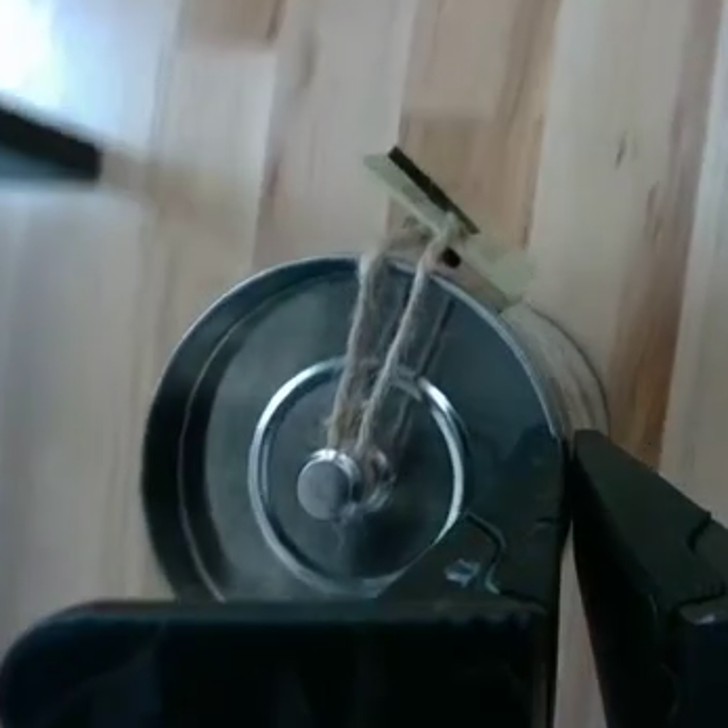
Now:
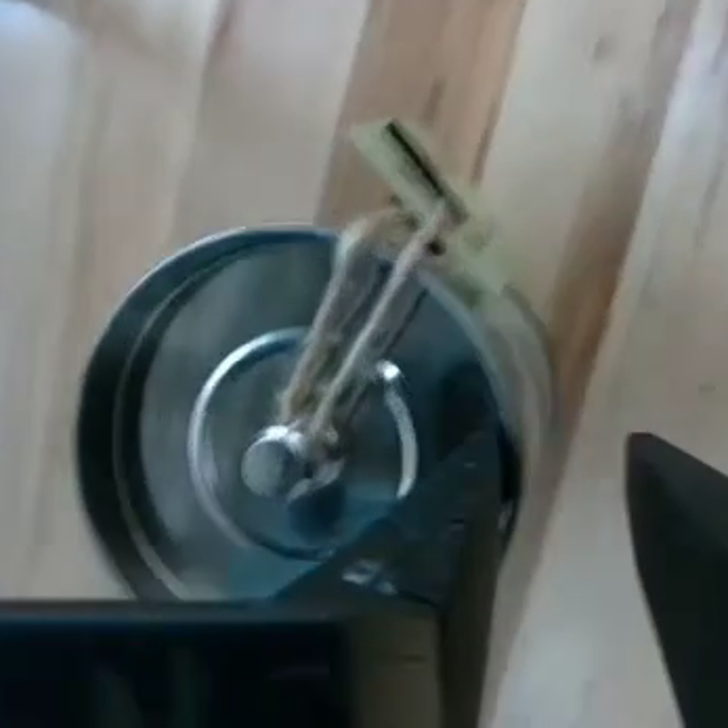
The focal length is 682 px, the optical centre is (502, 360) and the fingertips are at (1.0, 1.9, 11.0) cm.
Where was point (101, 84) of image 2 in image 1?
[168, 248]
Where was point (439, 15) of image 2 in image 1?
[464, 145]
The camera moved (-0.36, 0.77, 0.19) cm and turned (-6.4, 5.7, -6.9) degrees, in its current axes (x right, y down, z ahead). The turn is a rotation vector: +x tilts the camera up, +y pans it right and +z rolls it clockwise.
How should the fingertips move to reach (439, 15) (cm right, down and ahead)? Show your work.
Match in image 1: (464, 145)
Lens distortion: small
Without the rotation = (464, 145) rotated by (6.4, -5.7, 6.9) degrees = (425, 48)
Parallax in y = 48 − 15 = 33 px
Pixels from centre = 48 − 360 = -312 px
Depth = (focal length × move down − pixels from centre × move ahead) ÷ parallax = (682 × 0.77 − (-312) × 0.19) ÷ 33 = (525.14 − (-59.28)) ÷ 33 = 584.42 ÷ 33 = 17.7 cm
Right of the camera = (x − centre x) × depth ÷ focal length = (439 − 502) × 17.7 ÷ 682 = -1.6 cm
Down from the camera = (y − centre y) × depth ÷ focal length = (15 − 360) × 17.7 ÷ 682 = -9.0 cm
Offset = (right, down, depth) − fingertips = (-1.6, -9.0, 17.7) − (1.0, 1.9, 11.0) = (-2.6, -10.9, 6.7) cm
Between the fingers? no
